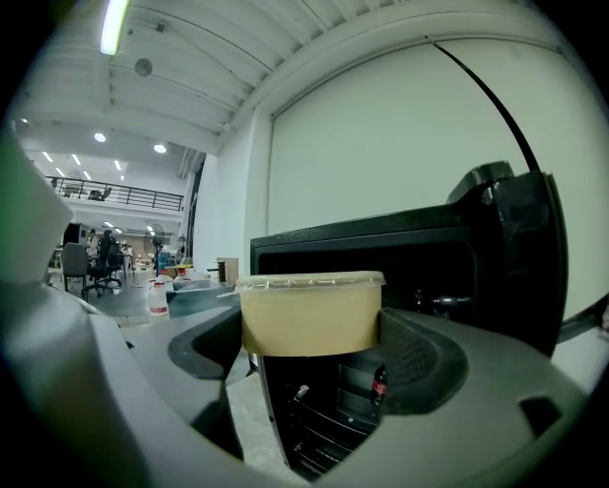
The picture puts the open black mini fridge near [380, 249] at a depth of six inches.
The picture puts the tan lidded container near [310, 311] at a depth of three inches.
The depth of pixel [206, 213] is seventy-five inches.
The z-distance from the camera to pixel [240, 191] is forty-six inches.
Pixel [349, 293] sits three inches from the camera.
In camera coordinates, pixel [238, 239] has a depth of forty-three inches.
